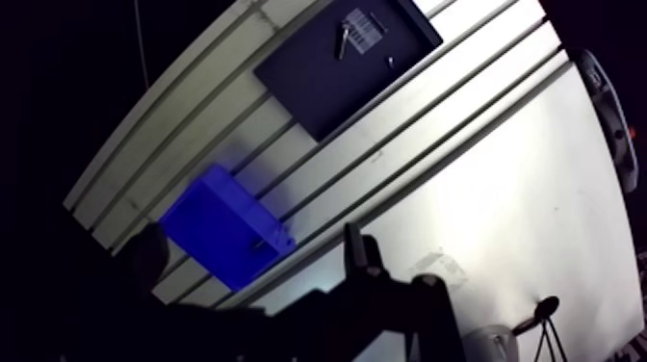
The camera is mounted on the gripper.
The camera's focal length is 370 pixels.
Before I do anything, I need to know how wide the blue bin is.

My estimate is 0.118 meters.

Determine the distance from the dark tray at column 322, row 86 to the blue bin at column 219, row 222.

0.255 meters

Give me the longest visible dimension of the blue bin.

Maybe 0.167 meters.

